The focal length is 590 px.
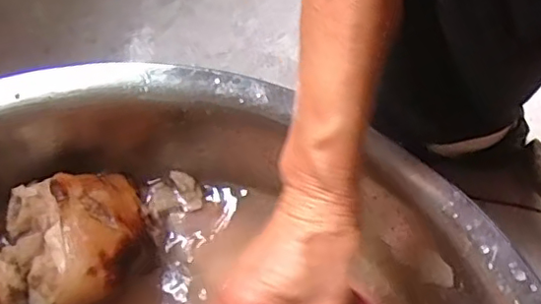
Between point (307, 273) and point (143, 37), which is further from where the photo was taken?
point (143, 37)

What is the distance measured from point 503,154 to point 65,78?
352 millimetres

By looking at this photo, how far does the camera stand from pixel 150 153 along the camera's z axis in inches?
17.03

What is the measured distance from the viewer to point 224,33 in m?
0.603

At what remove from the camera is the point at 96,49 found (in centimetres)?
60.1

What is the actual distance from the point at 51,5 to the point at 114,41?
81 mm

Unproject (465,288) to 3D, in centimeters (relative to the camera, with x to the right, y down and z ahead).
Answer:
(11.7, 8.2, 35.5)

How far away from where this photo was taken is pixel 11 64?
1.967 ft

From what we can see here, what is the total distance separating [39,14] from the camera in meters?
0.613

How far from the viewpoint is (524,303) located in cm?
33.1

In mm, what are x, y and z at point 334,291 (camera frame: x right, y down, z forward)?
(31, 67, 286)

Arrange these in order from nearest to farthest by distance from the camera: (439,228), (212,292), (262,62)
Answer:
(439,228), (212,292), (262,62)

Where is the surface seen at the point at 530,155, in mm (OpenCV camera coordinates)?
(229, 4, 509)

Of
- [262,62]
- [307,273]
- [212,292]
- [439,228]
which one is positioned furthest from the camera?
[262,62]

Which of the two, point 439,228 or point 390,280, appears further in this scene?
point 390,280

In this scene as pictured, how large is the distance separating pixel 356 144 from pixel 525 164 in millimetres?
291

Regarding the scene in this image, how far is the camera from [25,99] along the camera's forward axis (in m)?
0.379

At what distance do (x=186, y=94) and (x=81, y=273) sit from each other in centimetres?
12.3

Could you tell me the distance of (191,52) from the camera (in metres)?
0.590

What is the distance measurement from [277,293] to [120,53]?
0.380 m

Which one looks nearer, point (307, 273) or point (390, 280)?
point (307, 273)

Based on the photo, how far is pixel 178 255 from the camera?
423mm

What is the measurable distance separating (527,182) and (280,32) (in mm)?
278
